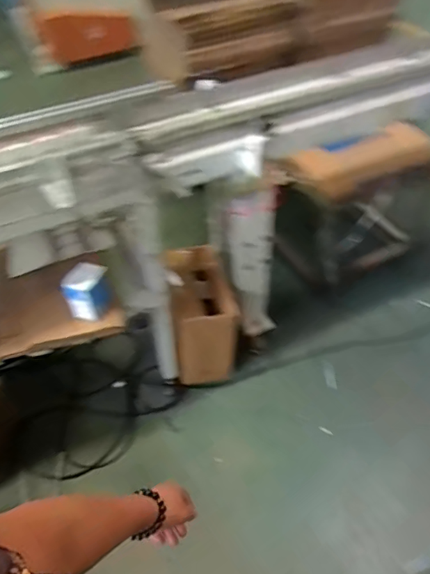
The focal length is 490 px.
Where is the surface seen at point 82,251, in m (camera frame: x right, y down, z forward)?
(-0.378, -0.099, 1.378)

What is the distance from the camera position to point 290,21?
6.799 feet

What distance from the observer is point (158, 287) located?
1322 mm

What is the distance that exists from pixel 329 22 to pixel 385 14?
0.25m

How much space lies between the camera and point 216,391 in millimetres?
1661

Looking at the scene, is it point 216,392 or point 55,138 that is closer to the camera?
point 55,138

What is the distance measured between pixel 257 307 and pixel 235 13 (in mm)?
1237

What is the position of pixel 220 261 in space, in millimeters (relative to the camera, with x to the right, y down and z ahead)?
(19, -87, 1689)

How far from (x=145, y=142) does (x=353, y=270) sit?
1086 millimetres

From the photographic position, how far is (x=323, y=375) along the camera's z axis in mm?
1665

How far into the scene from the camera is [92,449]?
1.55 m

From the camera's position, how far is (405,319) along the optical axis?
74.55 inches

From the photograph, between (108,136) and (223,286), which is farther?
(223,286)

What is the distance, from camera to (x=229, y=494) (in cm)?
148.0

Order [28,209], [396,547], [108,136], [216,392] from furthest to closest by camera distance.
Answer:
[216,392]
[396,547]
[108,136]
[28,209]

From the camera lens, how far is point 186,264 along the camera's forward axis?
1.68m

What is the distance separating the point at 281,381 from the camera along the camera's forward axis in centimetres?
166.5

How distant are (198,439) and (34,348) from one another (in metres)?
0.65

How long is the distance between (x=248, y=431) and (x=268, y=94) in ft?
3.34

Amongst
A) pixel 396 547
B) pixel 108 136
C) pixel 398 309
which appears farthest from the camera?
pixel 398 309

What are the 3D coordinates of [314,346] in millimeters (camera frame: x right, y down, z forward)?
(357, 217, 1751)

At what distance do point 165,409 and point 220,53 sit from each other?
148.2 centimetres

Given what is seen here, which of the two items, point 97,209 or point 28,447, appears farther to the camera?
point 28,447
